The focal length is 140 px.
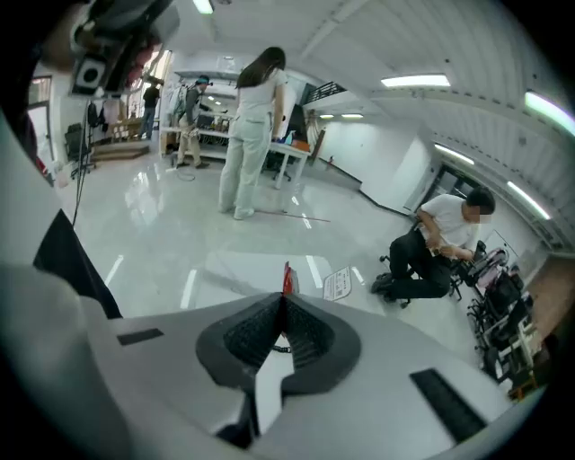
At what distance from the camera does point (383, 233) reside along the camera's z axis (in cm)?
222.9

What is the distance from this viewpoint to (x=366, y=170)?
13.466 feet

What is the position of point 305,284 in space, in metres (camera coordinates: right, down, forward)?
(0.072, 0.216, 0.485)

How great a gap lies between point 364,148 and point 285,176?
3384mm

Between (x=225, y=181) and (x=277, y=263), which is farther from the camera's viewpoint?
(x=225, y=181)

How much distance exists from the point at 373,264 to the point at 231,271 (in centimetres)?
158.6

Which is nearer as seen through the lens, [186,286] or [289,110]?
[186,286]

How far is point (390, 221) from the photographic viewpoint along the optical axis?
9.813ft

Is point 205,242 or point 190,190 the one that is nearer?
point 205,242

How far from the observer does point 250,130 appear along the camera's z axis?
0.971 meters

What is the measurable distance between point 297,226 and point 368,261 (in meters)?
0.953

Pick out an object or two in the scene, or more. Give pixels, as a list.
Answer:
- tea bag (288,278)

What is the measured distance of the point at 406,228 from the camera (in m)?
3.019

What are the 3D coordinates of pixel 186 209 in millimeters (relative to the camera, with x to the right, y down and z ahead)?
(-1089, -189, 1288)

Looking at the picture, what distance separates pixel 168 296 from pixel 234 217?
3.130 feet

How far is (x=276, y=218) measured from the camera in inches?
63.65

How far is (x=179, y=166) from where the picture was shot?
2.170 m

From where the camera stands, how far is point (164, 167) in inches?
78.78
